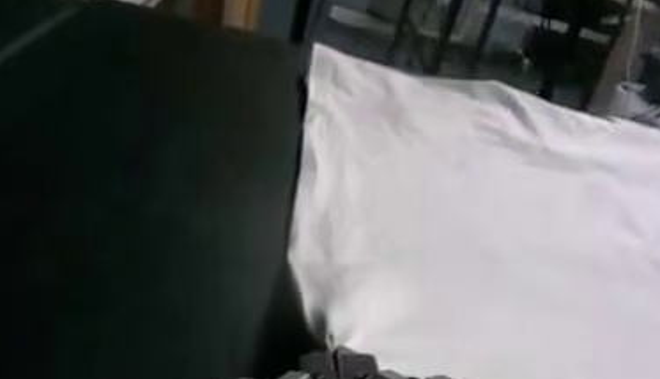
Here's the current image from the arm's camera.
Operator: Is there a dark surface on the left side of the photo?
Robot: Yes, a dark surface occupies the left side of the photo.
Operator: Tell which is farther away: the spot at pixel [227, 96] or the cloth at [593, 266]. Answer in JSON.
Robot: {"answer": "spot at pixel [227, 96]"}
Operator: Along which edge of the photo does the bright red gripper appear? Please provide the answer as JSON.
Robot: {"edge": "bottom", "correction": "The gripper visible in the photo is dark grey, not bright red."}
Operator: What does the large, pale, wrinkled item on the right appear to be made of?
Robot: Fabric
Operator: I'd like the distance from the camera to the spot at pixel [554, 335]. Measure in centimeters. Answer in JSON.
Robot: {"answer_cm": 31.4}
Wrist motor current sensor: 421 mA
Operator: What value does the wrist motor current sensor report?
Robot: The wrist motor current sensor reports 421 mA.
